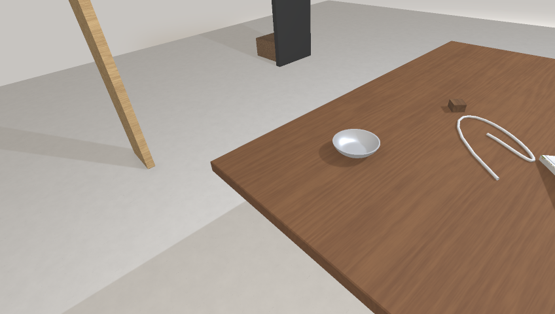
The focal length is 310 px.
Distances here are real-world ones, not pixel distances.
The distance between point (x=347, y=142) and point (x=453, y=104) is 31.4 centimeters.
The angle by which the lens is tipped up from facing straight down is 53 degrees.
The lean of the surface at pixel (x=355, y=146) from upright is 90 degrees.
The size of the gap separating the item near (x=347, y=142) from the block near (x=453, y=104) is 26.3 centimeters.
